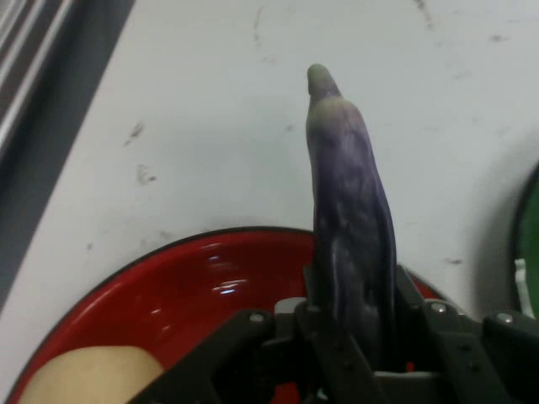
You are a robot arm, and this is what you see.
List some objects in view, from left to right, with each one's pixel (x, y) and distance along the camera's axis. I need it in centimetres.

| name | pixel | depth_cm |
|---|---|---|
| pale yellow potato | [93, 374] | 21.3 |
| red bowl | [164, 302] | 26.6 |

